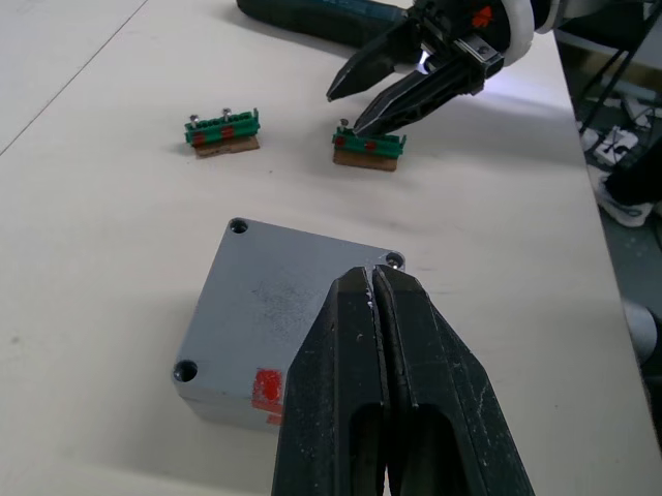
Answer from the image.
How far back from the lens is the lid at pixel (291, 301), in millimeters? Number only.
152

What's the depth of the spot at (216, 386) in this frame, in millimeters? Number only.
131

Estimate the camera's range to the spot at (257, 347). (Unit: millimeters) Number only.
140

